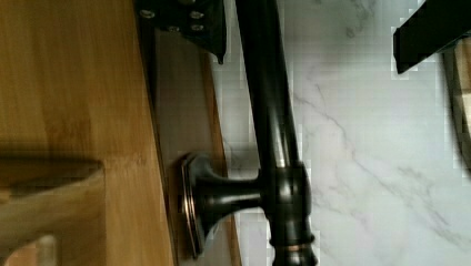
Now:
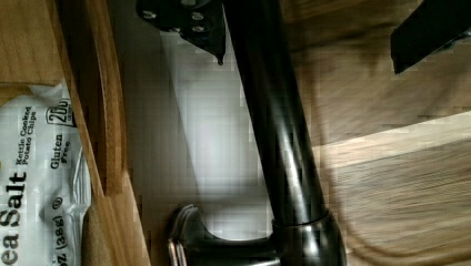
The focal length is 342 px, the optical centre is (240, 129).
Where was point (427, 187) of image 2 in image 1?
out of view
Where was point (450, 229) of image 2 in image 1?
out of view
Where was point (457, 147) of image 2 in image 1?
out of view
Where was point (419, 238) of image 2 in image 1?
out of view
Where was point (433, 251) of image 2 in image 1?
out of view
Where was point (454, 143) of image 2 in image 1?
out of view
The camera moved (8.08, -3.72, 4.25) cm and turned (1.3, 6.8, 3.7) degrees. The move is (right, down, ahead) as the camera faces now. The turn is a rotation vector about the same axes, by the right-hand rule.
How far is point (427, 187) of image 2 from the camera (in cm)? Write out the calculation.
Same point in image 1: out of view, so can't triangulate
Depth: about 19.7 cm
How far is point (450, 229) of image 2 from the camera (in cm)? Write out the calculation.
Same point in image 1: out of view, so can't triangulate
Depth: about 19.8 cm
